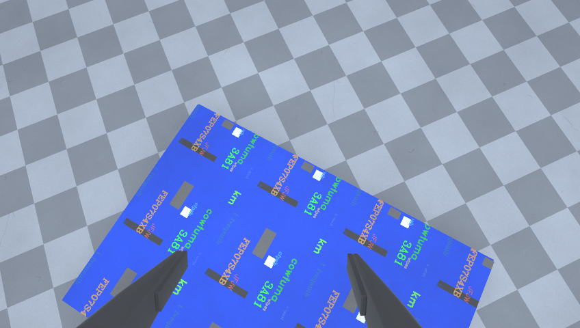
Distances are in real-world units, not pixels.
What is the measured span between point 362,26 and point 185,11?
121 millimetres

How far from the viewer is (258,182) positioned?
0.185 meters

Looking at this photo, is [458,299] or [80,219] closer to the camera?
[458,299]

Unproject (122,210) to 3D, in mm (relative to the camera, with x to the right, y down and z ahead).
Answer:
(-97, 27, 193)

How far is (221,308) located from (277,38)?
167mm

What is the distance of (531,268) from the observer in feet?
0.590

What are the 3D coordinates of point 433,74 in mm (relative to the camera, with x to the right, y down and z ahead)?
(91, -57, 213)

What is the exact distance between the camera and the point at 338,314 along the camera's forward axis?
0.165 metres

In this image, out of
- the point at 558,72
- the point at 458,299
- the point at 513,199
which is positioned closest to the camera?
the point at 458,299

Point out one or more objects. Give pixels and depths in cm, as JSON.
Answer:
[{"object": "book", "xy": [272, 241], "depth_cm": 17.6}]

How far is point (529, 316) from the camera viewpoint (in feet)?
0.569

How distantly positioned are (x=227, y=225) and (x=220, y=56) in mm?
112

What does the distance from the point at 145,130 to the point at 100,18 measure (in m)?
0.092

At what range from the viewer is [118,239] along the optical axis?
177 millimetres

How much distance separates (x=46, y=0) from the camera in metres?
0.235

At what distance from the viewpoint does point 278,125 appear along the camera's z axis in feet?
0.674

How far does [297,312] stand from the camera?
0.166 meters

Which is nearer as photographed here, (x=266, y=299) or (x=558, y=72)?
(x=266, y=299)
